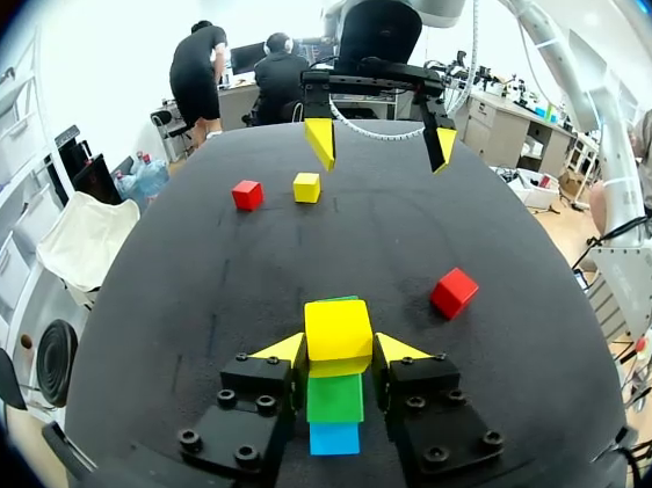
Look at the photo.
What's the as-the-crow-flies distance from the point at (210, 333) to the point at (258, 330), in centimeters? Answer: Looks like 4.9 centimeters.
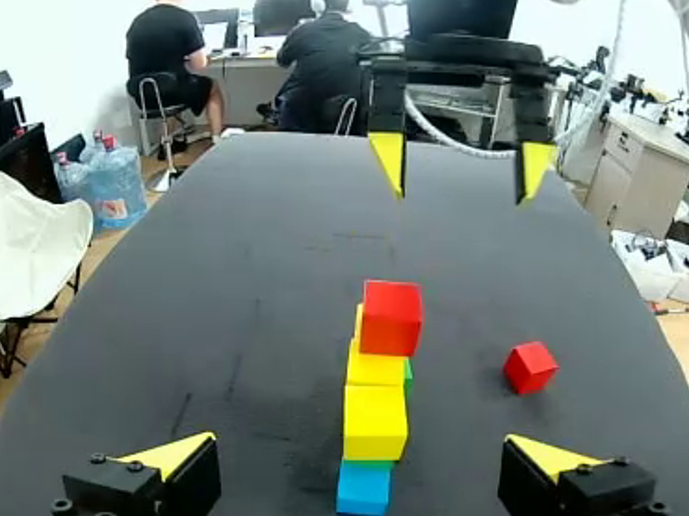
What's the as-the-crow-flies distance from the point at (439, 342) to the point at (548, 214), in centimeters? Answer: Looks like 35.2 centimeters.
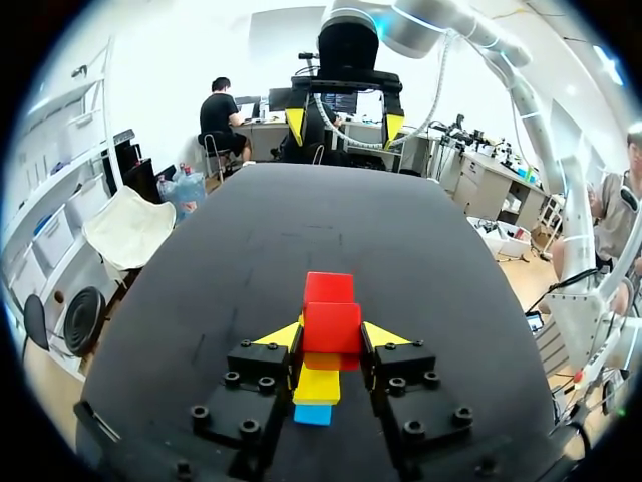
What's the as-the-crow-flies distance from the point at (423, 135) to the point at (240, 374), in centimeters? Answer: Looks like 271.5 centimeters.
